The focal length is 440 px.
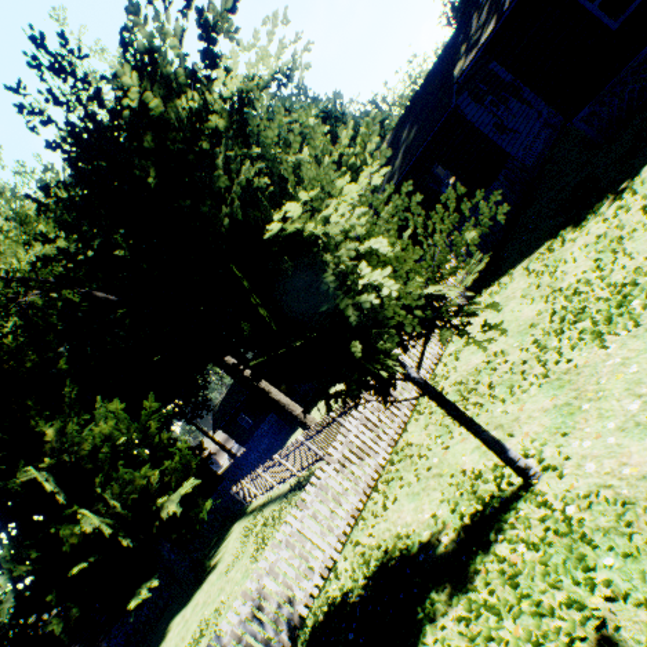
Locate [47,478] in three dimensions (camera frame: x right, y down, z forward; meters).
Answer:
(-11.96, 6.72, 17.75)

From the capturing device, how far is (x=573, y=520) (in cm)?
441

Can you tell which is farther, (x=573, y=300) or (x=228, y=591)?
(x=228, y=591)

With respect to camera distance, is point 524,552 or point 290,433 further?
point 290,433

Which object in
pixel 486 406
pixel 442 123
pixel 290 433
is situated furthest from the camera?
pixel 290 433

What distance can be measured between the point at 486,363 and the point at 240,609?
657cm

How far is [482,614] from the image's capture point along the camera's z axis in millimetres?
4415

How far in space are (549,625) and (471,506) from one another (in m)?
2.21

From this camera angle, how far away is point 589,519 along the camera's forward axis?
416cm

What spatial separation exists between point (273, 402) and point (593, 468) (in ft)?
60.4

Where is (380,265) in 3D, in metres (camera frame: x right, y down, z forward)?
(0.51, -0.51, 4.21)

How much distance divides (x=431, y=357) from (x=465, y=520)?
640cm

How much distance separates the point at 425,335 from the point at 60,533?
18488mm

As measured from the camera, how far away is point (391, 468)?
9470 millimetres

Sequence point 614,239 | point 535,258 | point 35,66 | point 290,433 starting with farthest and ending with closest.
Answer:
point 290,433, point 535,258, point 614,239, point 35,66

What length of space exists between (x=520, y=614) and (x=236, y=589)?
11.4 metres

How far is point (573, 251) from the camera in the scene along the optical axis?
9.76m

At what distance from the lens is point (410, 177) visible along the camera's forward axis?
22.0 m

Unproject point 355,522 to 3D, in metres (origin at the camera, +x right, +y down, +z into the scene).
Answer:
(0.63, 4.07, 8.68)

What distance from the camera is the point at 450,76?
777 inches

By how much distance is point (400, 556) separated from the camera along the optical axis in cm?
633

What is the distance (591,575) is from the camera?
394cm

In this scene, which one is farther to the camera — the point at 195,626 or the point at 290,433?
the point at 290,433
